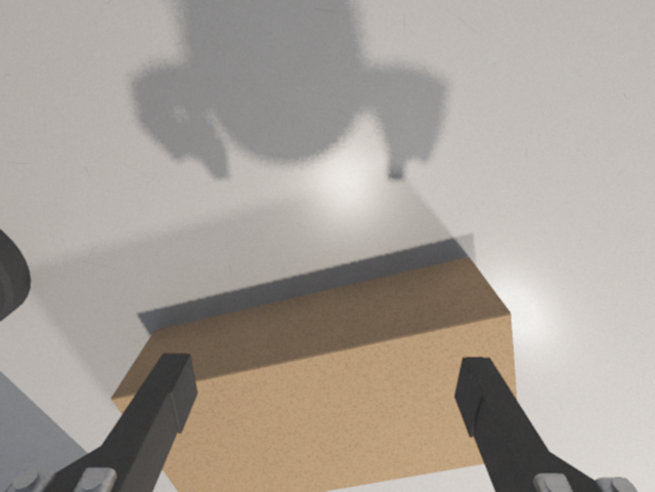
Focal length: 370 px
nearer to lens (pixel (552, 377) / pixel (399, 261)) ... pixel (399, 261)
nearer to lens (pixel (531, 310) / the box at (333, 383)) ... the box at (333, 383)
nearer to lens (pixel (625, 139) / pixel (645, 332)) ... pixel (625, 139)
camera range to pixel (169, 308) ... 28 centimeters
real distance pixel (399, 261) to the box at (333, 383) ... 9 centimeters
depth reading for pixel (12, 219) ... 25 centimeters
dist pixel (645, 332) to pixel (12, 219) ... 46 centimeters
